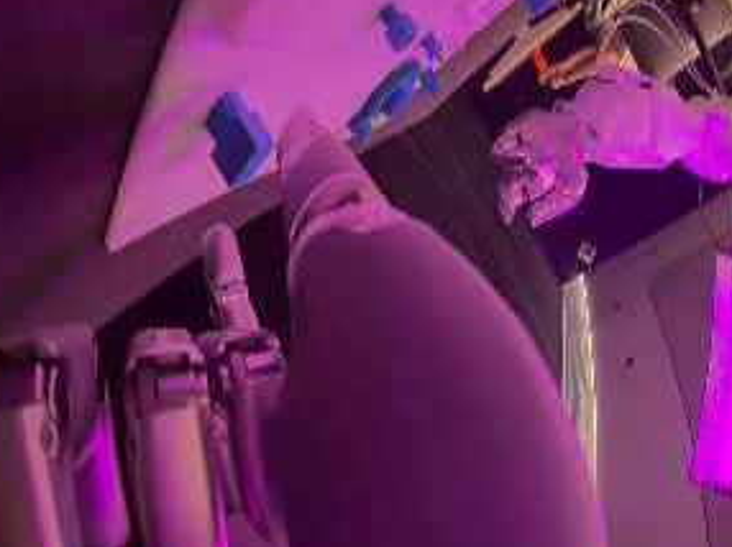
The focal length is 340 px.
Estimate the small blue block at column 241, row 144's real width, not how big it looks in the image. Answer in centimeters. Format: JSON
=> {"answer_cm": 2.0}
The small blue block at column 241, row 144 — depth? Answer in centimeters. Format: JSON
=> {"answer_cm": 11.9}
